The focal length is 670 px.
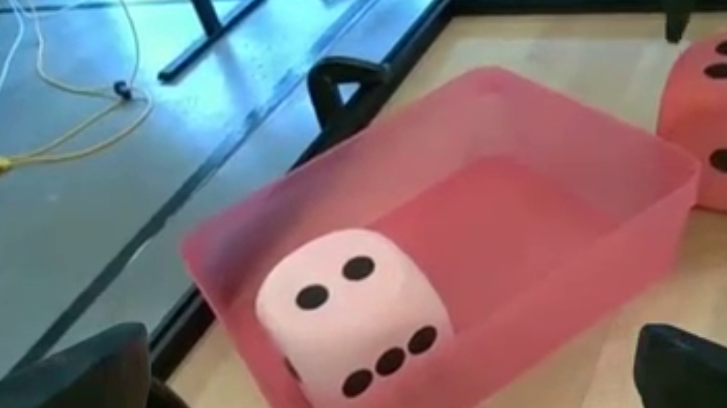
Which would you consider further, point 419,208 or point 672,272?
point 419,208

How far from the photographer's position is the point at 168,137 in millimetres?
2480

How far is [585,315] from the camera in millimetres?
370

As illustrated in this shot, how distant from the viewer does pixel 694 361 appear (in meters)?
0.093

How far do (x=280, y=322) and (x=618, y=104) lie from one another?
0.335 metres

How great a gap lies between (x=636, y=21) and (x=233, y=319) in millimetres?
441

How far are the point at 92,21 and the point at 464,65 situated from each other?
3514 millimetres

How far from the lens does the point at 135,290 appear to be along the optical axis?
187.1 centimetres

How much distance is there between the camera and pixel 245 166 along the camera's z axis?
2207 millimetres

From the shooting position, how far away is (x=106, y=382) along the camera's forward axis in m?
0.087

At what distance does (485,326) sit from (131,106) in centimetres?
267.4

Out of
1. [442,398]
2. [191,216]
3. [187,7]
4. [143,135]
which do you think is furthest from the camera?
[187,7]

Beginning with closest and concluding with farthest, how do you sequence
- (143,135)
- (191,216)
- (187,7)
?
1. (191,216)
2. (143,135)
3. (187,7)

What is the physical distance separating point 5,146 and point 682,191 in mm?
2977

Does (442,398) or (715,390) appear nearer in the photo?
(715,390)

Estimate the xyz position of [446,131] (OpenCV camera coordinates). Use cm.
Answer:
(5.9, -5.2, 49.4)

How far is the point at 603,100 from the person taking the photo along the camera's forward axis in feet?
1.758

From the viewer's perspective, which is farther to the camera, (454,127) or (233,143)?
(233,143)

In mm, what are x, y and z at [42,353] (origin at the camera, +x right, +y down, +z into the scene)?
(-880, 408, 1764)

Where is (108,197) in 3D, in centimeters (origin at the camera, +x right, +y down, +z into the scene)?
(-88.3, -2.1, 227.3)

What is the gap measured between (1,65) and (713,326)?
12.835 feet

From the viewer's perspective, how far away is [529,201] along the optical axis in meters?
0.469

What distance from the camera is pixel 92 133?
2.668 metres
